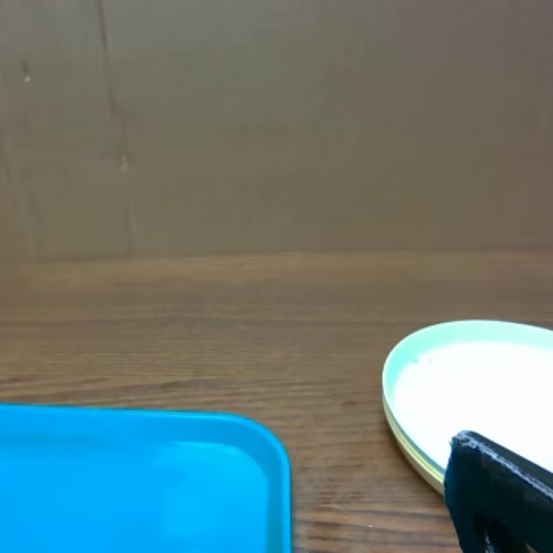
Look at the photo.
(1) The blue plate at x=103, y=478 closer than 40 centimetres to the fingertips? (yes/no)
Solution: yes
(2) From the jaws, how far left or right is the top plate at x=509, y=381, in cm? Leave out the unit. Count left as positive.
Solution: -22.4
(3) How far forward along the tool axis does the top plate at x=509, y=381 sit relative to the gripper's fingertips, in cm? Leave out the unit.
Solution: 23.2
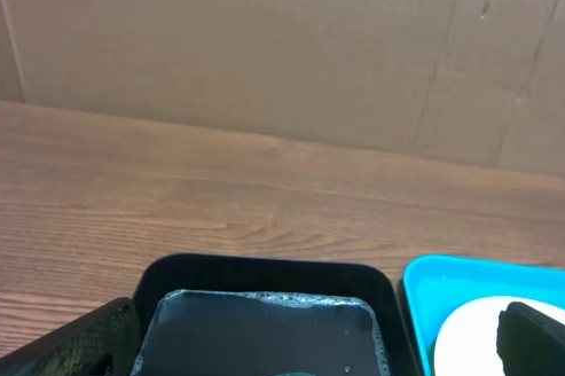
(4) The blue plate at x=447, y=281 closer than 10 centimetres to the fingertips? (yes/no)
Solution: no
